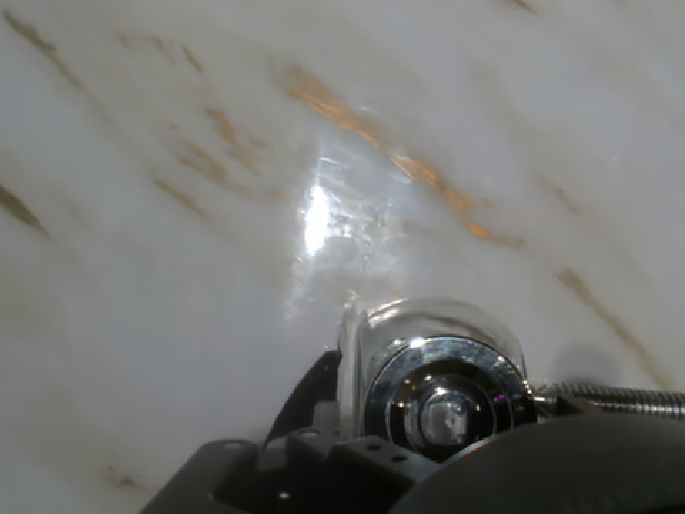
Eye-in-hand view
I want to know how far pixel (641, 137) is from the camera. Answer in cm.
Roughly 29.1 cm.
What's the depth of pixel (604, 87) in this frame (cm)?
Roughly 29.3 cm.
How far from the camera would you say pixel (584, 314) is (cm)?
Roughly 28.4 cm.
